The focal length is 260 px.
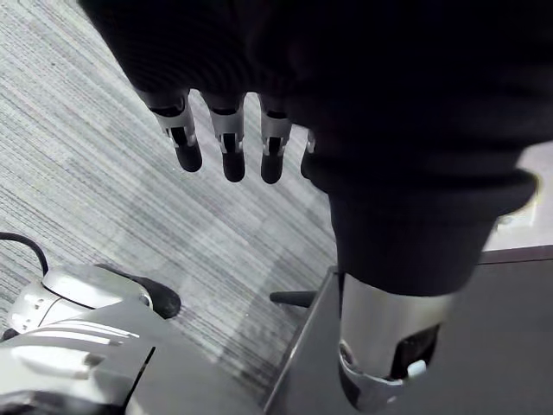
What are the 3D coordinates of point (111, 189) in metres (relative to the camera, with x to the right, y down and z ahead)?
(-0.360, -0.057, 0.544)

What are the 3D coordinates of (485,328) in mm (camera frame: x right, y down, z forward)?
(168, 92, 215)

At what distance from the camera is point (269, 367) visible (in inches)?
25.21

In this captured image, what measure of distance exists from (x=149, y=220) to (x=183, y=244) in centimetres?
9.0

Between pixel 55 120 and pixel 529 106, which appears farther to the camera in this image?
pixel 55 120

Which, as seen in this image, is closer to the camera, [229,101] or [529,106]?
[529,106]

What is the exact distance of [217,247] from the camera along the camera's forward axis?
0.631 meters

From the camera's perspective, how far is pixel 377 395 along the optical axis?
73 mm

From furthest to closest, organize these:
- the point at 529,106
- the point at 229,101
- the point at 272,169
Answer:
the point at 272,169, the point at 229,101, the point at 529,106

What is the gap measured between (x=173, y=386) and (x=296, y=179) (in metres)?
0.655

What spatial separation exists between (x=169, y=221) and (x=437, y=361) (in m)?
0.545

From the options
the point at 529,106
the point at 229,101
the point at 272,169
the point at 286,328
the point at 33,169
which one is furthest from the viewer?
the point at 286,328

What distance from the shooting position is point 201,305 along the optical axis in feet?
1.942

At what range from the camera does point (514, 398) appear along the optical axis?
173mm

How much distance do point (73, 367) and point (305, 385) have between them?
27.6 centimetres

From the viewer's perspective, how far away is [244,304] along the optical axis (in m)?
0.640

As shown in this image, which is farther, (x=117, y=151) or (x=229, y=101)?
(x=117, y=151)

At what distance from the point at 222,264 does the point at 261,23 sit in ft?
2.043

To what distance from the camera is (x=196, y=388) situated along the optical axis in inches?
8.08

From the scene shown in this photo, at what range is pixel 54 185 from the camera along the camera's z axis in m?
0.501

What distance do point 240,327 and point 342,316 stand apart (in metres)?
0.614

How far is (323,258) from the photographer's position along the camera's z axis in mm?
777

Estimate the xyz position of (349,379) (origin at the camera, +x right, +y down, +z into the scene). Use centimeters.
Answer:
(1.8, 4.5, 7.2)
